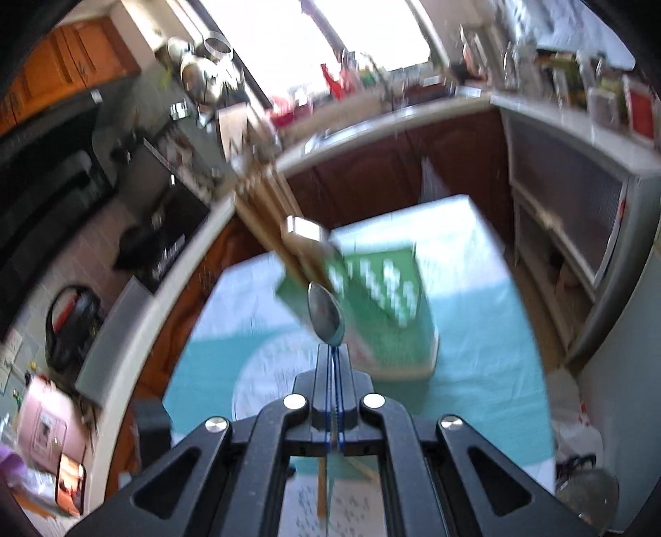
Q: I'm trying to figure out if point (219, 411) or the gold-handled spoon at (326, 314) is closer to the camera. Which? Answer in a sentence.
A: Of point (219, 411) and the gold-handled spoon at (326, 314), the camera is closer to the gold-handled spoon at (326, 314).
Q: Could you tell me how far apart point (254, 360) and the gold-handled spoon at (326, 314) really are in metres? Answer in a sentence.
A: The segment joining point (254, 360) and the gold-handled spoon at (326, 314) has a length of 0.322 m.
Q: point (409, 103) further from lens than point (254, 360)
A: Yes.
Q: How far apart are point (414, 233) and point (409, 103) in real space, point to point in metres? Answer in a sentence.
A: The straight-line distance between point (414, 233) and point (409, 103) is 0.801 m.
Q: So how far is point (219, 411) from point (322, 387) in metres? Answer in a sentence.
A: The distance of point (219, 411) from point (322, 387) is about 0.352 m.
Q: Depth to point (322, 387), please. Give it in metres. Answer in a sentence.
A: The estimated depth of point (322, 387) from the camera is 0.091 m.
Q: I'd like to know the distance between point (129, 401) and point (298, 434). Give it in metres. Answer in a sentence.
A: The vector from point (129, 401) to point (298, 434) has a length of 0.622 m.
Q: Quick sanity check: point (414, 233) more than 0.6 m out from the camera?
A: No.
